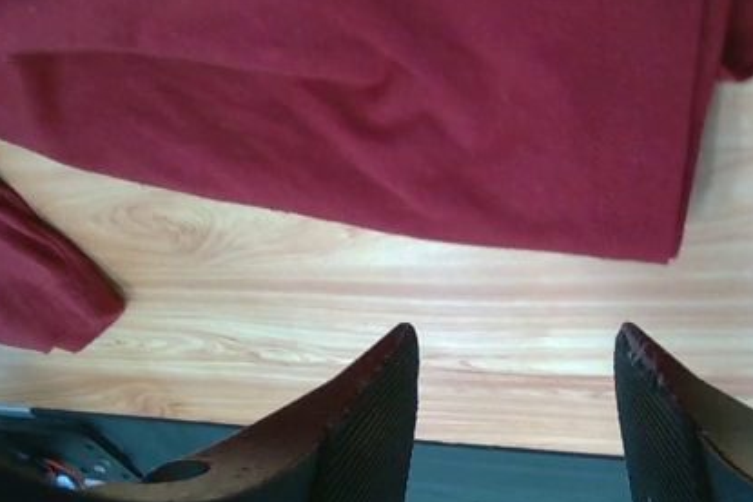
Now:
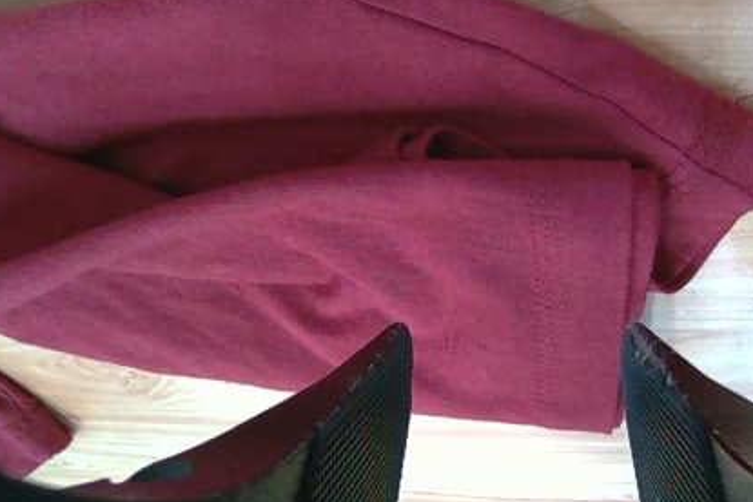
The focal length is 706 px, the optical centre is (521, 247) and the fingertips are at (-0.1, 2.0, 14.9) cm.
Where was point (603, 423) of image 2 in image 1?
[661, 248]
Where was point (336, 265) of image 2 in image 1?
[390, 51]
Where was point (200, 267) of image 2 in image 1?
[252, 52]
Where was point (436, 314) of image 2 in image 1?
[489, 112]
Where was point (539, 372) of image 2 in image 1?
[596, 181]
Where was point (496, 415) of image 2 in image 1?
[549, 243]
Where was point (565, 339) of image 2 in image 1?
[626, 136]
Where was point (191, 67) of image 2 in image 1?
out of view
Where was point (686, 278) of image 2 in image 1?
out of view
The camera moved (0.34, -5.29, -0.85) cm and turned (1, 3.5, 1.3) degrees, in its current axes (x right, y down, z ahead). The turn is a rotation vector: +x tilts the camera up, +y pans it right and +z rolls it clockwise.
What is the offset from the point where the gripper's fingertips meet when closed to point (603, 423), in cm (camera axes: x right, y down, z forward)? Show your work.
In image 1: (661, 248)
Lens distortion: small
Without the rotation = (661, 248) rotated by (-1, -3.5, -1.3) degrees = (617, 258)
Disparity in y = 258 − 423 = -165 px
Pixels from centre = 258 − 247 = 11 px
Depth = (focal length × move down − pixels from centre × move ahead) / disparity = (706 × (-5.29) − 11 × (-0.85)) / (-165) = (-3734.74 − (-9.35)) / (-165) = -3725.39 / (-165) = 22.6 cm
Right of the camera = (x − centre x) × depth / focal length = (603 − 521) × 22.6 / 706 = 2.6 cm
Down from the camera = (y − centre y) × depth / focal length = (423 − 247) × 22.6 / 706 = 5.6 cm
Offset = (right, down, depth) − fingertips = (2.6, 5.6, 22.6) − (-0.1, 2.0, 14.9) = (2.7, 3.6, 7.7) cm
Between the fingers? no
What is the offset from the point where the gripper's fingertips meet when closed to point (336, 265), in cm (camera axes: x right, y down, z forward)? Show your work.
In image 1: (390, 51)
Lens distortion: small
Without the rotation = (390, 51) rotated by (-1, -3.5, -1.3) degrees = (341, 65)
Disparity in y = 65 − 265 = -200 px
Pixels from centre = 65 − 247 = -182 px
Depth = (focal length × move down − pixels from centre × move ahead) / disparity = (706 × (-5.29) − (-182) × (-0.85)) / (-200) = (-3734.74 − 154.7) / (-200) = -3889.44 / (-200) = 19.4 cm
Right of the camera = (x − centre x) × depth / focal length = (336 − 521) × 19.4 / 706 = -5.1 cm
Down from the camera = (y − centre y) × depth / focal length = (265 − 247) × 19.4 / 706 = 0.5 cm
Offset = (right, down, depth) − fingertips = (-5.1, 0.5, 19.4) − (-0.1, 2.0, 14.9) = (-5.0, -1.5, 4.5) cm
Between the fingers? no
